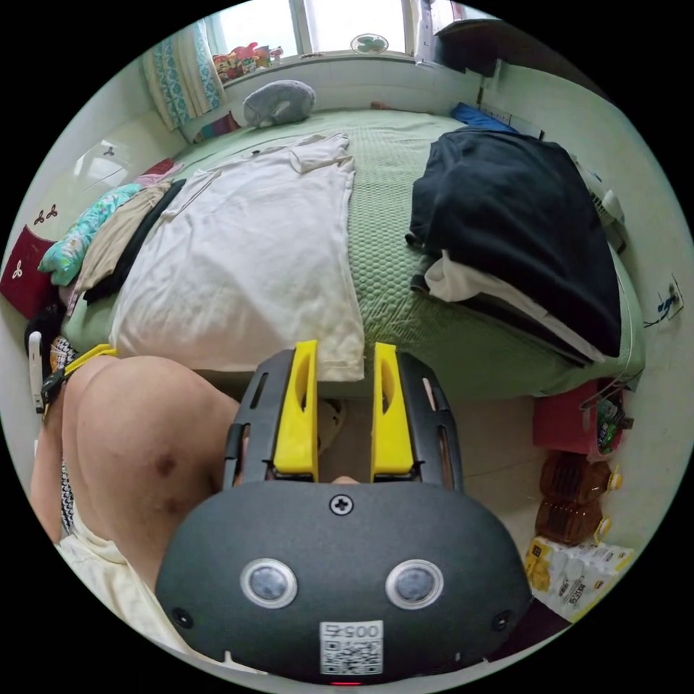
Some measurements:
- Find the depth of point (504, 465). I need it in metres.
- Around 0.488 metres.
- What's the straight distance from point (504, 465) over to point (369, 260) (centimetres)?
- Roughly 75.0 centimetres.
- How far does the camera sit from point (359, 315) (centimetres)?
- I'd estimate 17.4 centimetres.
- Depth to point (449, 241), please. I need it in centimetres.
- 11.5 centimetres from the camera.
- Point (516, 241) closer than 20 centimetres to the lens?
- Yes.
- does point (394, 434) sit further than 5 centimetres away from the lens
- Yes.
